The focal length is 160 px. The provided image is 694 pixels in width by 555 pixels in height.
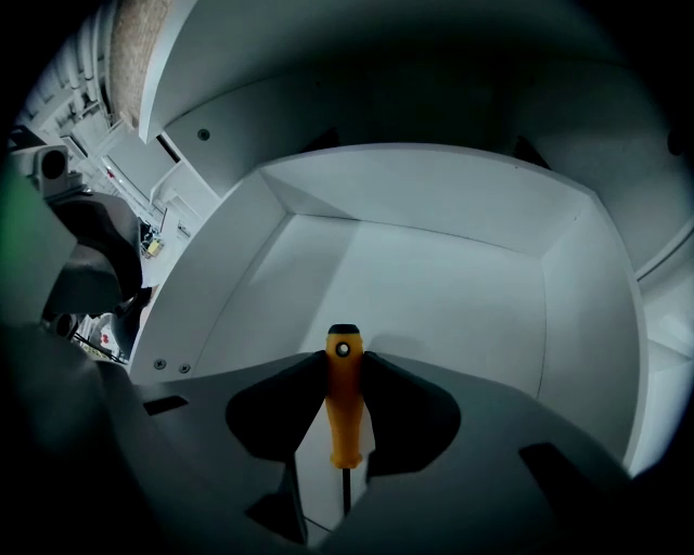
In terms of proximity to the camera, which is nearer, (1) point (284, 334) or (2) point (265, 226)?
(1) point (284, 334)

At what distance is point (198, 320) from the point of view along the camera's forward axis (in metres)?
0.145

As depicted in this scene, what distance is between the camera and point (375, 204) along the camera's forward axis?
0.525ft

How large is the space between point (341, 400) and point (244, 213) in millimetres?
212

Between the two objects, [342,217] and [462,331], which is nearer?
[462,331]

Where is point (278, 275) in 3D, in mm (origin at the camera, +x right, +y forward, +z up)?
(-83, 184, -2)

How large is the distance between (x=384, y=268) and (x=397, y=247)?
0.026 metres

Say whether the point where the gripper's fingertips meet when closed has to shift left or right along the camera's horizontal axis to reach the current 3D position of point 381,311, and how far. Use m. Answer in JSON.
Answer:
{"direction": "right", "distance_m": 0.035}

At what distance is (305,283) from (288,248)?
6.0 centimetres

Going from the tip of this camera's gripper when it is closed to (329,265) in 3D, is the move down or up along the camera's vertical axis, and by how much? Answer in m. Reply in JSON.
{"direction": "up", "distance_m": 0.063}

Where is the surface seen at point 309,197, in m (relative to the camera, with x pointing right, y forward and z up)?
(-0.047, 0.187, 0.094)

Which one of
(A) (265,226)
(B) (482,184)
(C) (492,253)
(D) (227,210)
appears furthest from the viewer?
(A) (265,226)

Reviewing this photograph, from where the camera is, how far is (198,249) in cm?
13.5

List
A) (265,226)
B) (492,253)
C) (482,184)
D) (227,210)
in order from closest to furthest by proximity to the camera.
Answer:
(482,184)
(492,253)
(227,210)
(265,226)

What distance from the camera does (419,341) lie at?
0.115m

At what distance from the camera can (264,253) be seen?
20.3 centimetres

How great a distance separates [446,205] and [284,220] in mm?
205

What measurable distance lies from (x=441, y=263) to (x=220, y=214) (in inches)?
9.11

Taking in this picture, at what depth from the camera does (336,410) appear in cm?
9.7

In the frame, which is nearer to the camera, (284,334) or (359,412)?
(359,412)

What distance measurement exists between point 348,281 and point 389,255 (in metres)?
0.048

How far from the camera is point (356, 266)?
0.162m

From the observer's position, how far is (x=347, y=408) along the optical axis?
0.097 meters

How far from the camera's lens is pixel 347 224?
19.1 cm

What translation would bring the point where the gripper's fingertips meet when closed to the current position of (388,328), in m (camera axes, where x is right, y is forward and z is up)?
(0.040, 0.020, 0.008)

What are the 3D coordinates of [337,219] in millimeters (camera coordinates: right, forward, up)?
(-13, 200, 69)

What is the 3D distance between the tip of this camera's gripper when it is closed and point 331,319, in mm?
40
